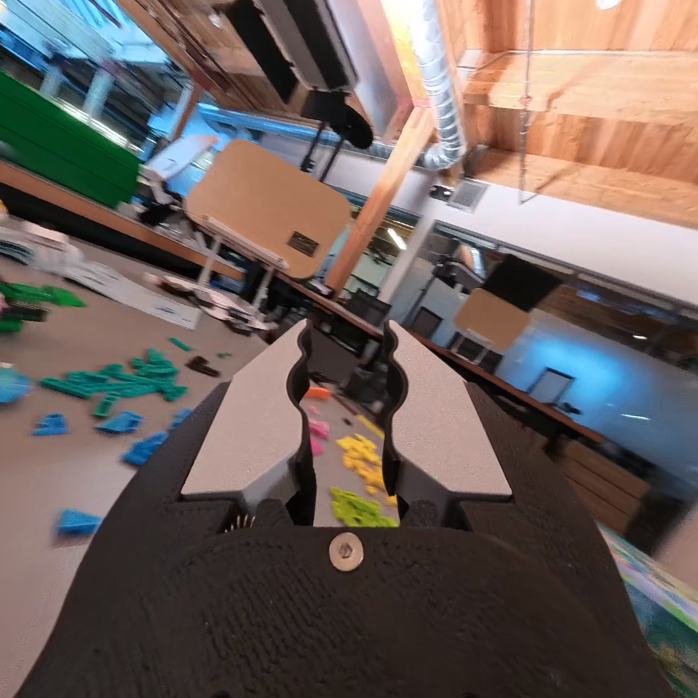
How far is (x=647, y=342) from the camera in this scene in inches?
117.31

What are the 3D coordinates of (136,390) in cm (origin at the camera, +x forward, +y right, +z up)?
(26.0, -18.9, -3.7)

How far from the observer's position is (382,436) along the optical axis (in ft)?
1.59

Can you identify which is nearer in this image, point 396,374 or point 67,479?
point 396,374

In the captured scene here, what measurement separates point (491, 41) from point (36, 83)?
6.94 metres

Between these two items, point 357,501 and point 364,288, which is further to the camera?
point 364,288

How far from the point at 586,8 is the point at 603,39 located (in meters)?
0.27

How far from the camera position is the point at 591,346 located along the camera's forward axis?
319.3cm

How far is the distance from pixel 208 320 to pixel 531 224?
4.11m

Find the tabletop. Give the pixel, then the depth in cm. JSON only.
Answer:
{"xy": [94, 472], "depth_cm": 17.9}

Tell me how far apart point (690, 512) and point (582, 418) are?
105.7 centimetres

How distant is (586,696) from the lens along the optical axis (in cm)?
3.7

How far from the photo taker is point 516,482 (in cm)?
6.5

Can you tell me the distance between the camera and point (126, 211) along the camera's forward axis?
0.74 m

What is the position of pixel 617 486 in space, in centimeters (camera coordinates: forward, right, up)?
(292.3, 267.6, -137.7)

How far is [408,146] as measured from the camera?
9.699 feet

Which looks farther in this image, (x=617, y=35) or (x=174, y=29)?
(x=174, y=29)

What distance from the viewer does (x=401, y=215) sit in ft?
14.54
